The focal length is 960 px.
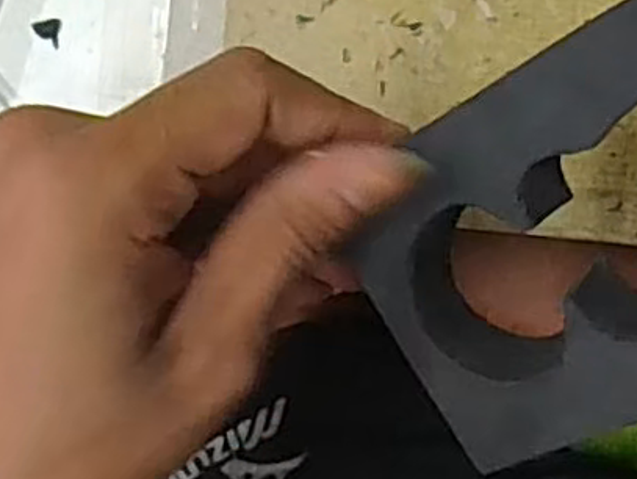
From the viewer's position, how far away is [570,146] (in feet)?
0.638

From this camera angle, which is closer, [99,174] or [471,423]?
[99,174]

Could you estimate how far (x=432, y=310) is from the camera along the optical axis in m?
0.234

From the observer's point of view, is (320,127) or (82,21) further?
(82,21)

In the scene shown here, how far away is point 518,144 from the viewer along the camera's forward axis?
201 millimetres

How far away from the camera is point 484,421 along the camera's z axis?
0.770 feet

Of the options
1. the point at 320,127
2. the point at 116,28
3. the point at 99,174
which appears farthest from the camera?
the point at 116,28

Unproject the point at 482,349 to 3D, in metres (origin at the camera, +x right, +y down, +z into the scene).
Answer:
(0.039, 0.026, 0.231)

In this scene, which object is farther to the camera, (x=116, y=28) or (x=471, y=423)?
(x=116, y=28)

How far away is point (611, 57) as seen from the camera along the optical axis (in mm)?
182

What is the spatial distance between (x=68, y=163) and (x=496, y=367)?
10.6 cm

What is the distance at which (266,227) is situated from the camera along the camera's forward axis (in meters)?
0.209

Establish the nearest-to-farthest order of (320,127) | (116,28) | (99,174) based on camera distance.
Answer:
(99,174), (320,127), (116,28)

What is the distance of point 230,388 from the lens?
210 millimetres

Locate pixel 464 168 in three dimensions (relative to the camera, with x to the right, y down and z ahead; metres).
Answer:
(0.032, -0.016, 0.213)

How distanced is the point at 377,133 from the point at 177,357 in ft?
0.213

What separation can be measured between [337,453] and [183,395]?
9.16 inches

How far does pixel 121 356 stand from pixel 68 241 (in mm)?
25

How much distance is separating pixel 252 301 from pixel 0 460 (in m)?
0.056

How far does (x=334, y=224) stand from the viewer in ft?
0.691

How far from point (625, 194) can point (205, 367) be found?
15.2cm

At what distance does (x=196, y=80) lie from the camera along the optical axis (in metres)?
0.205

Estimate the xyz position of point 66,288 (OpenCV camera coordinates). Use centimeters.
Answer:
(-4.6, 0.9, 19.5)
